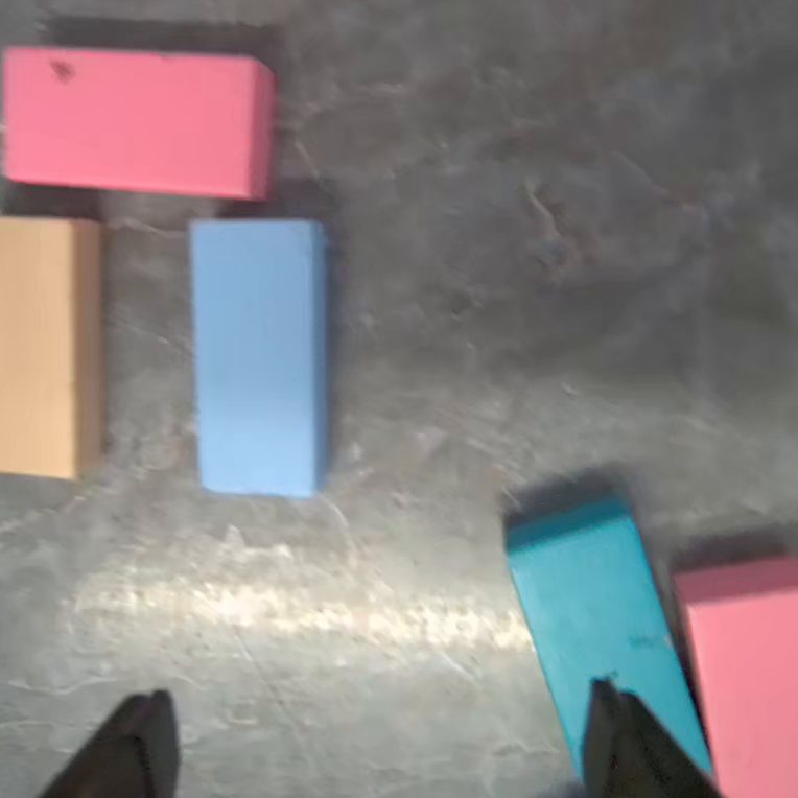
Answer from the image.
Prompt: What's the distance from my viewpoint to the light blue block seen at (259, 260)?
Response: Depth: 16.2 centimeters.

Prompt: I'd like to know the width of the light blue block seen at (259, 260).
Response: I'd say 3.1 centimeters.

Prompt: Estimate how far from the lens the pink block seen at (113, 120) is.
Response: Approximately 16.2 centimeters.

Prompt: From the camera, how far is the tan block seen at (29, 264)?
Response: Maybe 17.0 centimeters.

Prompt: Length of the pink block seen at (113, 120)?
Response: Estimated 6.3 centimeters.

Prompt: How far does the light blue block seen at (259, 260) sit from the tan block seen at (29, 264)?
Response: It comes to 5.8 centimeters.

